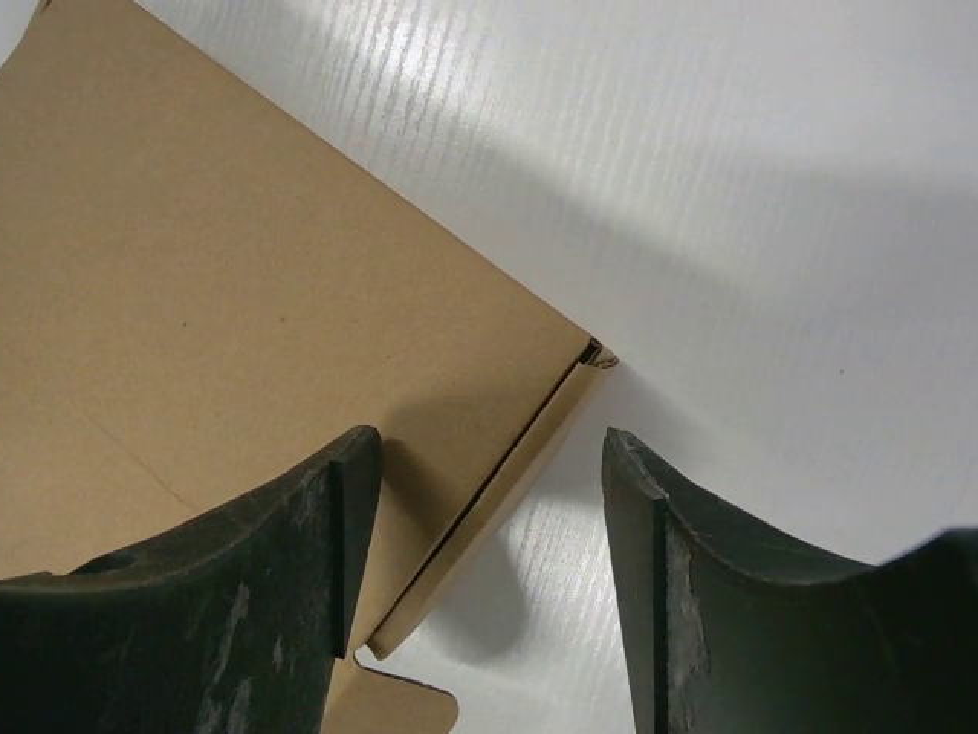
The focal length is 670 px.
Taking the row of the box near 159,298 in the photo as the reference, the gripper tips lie below it.
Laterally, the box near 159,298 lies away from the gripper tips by 8.2 cm to the left.
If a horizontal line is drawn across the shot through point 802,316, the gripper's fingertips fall below it.
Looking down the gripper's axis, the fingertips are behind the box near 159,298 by 3.4 cm.
